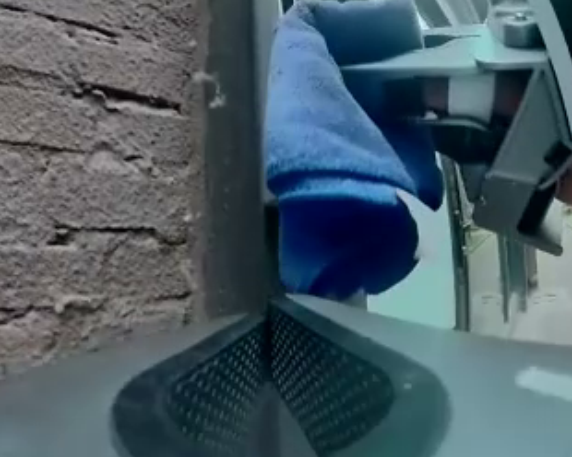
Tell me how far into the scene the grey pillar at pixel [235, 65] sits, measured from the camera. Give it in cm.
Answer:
From the viewpoint of this photo, the grey pillar at pixel [235, 65] is 20.4 cm away.
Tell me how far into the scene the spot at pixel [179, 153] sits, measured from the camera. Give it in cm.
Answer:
From the viewpoint of this photo, the spot at pixel [179, 153] is 26.4 cm away.
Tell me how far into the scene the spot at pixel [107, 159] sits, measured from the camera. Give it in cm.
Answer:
From the viewpoint of this photo, the spot at pixel [107, 159] is 21.6 cm away.
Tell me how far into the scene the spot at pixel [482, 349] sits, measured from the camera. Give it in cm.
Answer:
From the viewpoint of this photo, the spot at pixel [482, 349] is 7.0 cm away.
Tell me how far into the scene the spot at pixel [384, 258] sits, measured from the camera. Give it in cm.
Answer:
From the viewpoint of this photo, the spot at pixel [384, 258] is 12.3 cm away.
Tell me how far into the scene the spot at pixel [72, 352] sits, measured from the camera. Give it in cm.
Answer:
From the viewpoint of this photo, the spot at pixel [72, 352] is 19.5 cm away.
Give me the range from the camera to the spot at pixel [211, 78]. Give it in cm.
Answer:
The spot at pixel [211, 78] appears at a camera distance of 22.9 cm.
